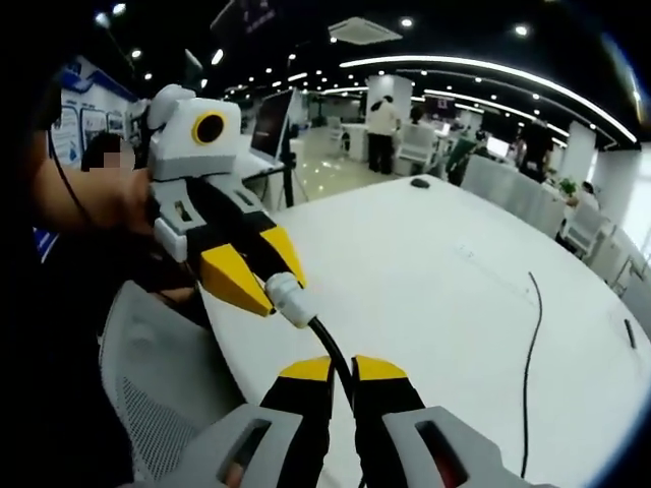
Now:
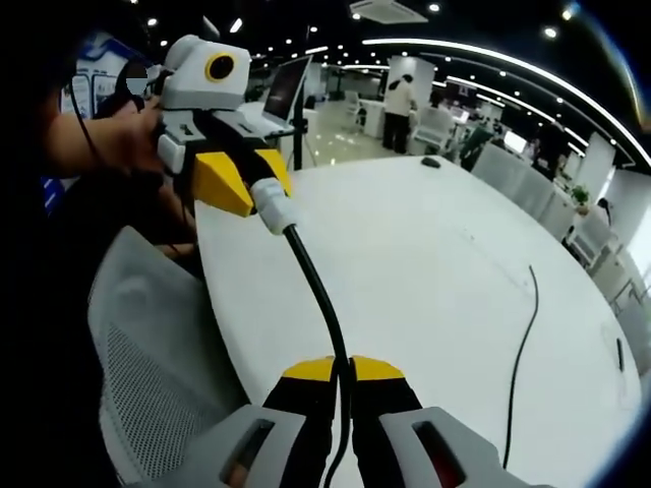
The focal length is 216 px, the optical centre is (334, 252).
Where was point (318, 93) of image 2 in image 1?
[301, 120]
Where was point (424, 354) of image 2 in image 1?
[437, 378]
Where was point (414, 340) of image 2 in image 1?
[425, 366]
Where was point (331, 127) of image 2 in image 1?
[316, 155]
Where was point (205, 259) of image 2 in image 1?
[211, 311]
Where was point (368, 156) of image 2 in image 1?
[356, 181]
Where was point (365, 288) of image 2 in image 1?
[372, 322]
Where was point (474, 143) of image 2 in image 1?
[459, 155]
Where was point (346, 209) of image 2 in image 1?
[343, 244]
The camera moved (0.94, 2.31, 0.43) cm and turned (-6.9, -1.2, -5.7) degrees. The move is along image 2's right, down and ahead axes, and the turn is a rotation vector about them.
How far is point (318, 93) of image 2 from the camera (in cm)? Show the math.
Match in image 1: (301, 120)
Lens distortion: too large to triangulate
Estimated depth: about 450.6 cm
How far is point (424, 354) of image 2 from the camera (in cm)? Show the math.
Match in image 1: (437, 378)
Lens distortion: too large to triangulate
Estimated depth: about 27.4 cm
